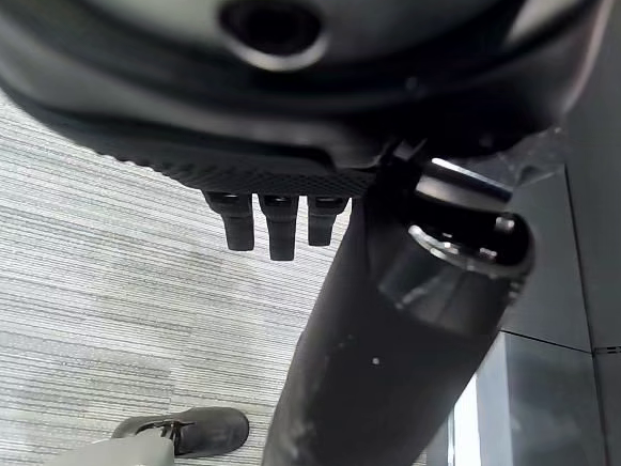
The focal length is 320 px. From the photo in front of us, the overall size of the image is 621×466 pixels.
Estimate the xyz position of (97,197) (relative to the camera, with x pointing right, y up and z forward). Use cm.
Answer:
(-36.6, 6.1, 57.8)

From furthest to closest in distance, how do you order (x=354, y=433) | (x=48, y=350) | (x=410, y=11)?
1. (x=48, y=350)
2. (x=354, y=433)
3. (x=410, y=11)

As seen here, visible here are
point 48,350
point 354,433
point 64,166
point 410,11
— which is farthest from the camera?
point 64,166

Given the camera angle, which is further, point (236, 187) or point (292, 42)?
point (236, 187)

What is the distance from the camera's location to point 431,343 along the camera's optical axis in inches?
2.34

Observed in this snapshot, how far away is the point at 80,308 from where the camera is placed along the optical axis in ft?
1.70

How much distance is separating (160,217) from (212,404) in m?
0.34

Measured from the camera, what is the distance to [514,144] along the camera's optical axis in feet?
0.19

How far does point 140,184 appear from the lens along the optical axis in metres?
0.61

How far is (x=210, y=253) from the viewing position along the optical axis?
60.4 centimetres

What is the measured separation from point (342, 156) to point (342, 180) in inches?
0.41

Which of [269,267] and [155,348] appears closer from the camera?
[155,348]

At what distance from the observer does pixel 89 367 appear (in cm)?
49.5

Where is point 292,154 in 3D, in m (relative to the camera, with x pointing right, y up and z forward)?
(-0.003, 0.015, 0.061)

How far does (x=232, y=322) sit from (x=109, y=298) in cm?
19.8

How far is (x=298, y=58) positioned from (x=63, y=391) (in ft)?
2.03

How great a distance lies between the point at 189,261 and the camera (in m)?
0.59

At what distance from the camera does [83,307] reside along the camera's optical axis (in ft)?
1.70

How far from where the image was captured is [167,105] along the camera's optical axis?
0.05 m

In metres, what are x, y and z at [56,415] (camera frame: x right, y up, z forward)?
(-0.368, -0.264, 0.465)

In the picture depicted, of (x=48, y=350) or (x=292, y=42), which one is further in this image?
(x=48, y=350)

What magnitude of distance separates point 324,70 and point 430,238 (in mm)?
34

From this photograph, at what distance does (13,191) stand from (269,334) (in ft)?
1.57
